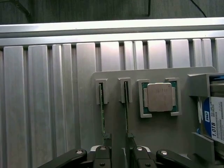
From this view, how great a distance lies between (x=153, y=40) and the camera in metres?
0.234

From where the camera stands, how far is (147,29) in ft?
0.772

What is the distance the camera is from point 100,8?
109.3 cm

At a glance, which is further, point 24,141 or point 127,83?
point 24,141

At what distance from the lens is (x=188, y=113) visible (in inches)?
8.84

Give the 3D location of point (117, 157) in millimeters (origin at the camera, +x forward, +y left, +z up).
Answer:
(217, -9, -113)

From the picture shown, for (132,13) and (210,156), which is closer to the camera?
(210,156)

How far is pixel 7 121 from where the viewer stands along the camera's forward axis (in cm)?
22.1

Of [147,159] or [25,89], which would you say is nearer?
[147,159]

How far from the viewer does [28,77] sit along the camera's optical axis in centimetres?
22.7

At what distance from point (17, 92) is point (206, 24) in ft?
1.122

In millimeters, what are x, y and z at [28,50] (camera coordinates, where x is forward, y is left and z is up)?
(229, 140, 59)

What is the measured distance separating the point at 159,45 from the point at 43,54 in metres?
0.195

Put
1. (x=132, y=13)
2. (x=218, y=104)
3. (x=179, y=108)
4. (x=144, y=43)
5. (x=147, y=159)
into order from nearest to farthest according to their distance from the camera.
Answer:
(x=147, y=159) → (x=218, y=104) → (x=179, y=108) → (x=144, y=43) → (x=132, y=13)

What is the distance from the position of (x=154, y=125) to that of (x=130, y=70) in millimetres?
96

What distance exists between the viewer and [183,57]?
233 millimetres

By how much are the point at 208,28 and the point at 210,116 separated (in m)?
0.155

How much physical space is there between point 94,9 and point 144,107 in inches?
43.52

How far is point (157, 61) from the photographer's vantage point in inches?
9.13

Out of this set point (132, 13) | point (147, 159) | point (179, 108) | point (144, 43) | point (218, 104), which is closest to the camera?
point (147, 159)

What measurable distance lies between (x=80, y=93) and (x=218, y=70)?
0.781ft

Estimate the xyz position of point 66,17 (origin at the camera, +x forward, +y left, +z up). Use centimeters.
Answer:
(107.3, 35.3, 53.1)

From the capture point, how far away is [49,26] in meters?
0.228
